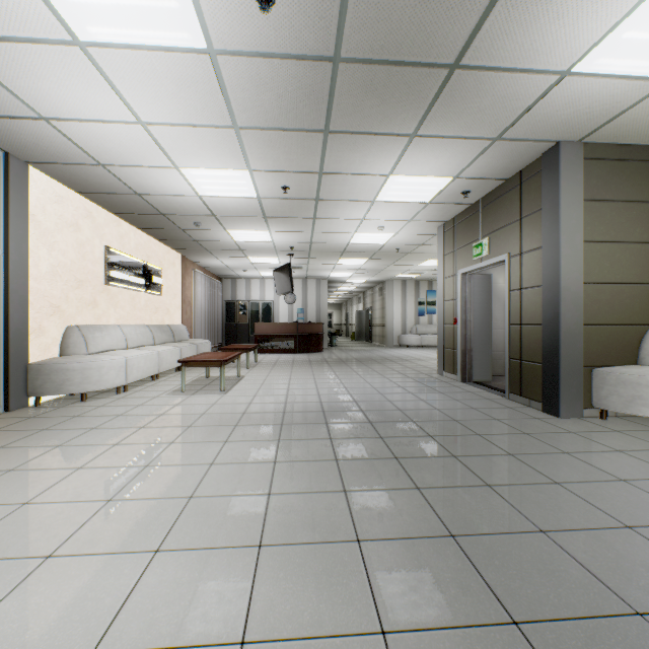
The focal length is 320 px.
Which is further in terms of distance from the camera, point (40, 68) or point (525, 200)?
point (525, 200)

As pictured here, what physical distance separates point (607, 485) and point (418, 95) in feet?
11.7

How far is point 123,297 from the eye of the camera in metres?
6.83

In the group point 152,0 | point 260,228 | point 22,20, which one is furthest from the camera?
point 260,228

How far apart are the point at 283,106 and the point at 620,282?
4386 millimetres

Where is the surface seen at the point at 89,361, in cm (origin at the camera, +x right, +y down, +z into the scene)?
(-339, 54, 469)

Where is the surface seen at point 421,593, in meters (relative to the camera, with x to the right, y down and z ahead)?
(0.40, 1.11, 1.34)

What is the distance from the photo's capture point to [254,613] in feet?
4.11

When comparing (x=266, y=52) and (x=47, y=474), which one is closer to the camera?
(x=47, y=474)

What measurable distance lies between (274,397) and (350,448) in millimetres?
2306

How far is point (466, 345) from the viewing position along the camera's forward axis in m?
6.25

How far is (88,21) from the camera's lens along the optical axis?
233 cm

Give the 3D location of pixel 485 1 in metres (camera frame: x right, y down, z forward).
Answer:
(1.08, -2.18, 2.19)

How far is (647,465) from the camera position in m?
2.56

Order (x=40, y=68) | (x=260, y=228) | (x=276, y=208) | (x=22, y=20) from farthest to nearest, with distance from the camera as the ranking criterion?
(x=260, y=228) → (x=276, y=208) → (x=40, y=68) → (x=22, y=20)

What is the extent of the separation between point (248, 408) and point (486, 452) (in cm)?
284

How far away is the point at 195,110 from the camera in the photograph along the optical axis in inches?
130

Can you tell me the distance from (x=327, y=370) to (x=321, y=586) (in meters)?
6.46

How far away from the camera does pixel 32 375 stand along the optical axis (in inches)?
171

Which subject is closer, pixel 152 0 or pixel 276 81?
pixel 152 0

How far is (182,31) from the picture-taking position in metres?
2.41

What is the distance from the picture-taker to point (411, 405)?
448cm

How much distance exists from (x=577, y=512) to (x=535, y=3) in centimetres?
330
